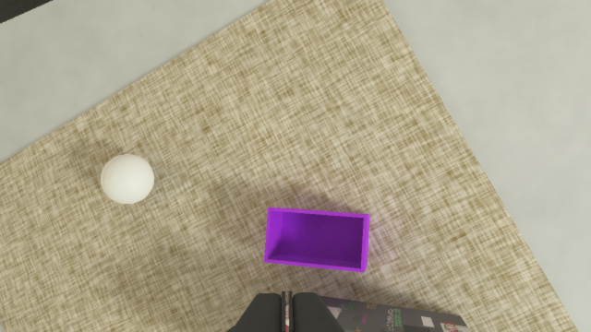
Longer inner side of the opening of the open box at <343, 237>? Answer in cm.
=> 6.4 cm
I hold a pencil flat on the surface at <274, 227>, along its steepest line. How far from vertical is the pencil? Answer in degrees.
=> 0 degrees
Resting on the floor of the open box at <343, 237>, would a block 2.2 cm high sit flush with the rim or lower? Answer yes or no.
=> Yes
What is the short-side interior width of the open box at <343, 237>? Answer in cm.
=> 3.3 cm
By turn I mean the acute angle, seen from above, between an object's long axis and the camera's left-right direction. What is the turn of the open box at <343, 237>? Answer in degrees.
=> 4 degrees
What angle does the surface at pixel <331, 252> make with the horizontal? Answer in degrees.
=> 0 degrees
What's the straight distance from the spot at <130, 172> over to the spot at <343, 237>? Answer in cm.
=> 16.7 cm
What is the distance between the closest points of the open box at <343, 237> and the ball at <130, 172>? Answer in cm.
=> 10.3 cm
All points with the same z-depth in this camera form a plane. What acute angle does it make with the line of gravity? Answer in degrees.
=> 76 degrees
